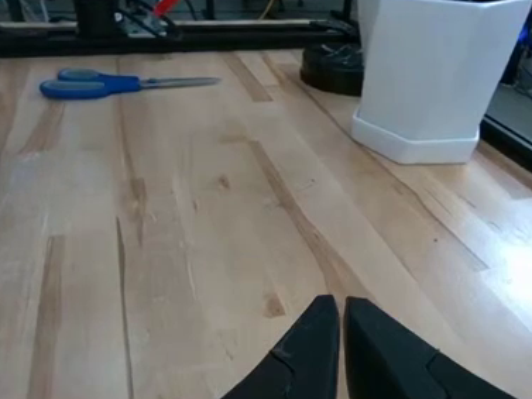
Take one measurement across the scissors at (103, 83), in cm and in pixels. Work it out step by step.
Real span ≈ 18.5 cm
Edges: (41, 83), (213, 83)
Span in the image = 213 - 41 = 172 px
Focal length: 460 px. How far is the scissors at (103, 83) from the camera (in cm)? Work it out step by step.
Depth = focal length × real span / span in the image = 460 × 18.5 / 172 = 49.5 cm
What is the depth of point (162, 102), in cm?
49.7
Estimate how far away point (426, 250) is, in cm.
31.5
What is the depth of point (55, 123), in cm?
43.9
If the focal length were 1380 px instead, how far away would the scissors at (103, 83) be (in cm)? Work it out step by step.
Depth = focal length × real span / span in the image = 1380 × 18.5 / 172 = 148.4 cm
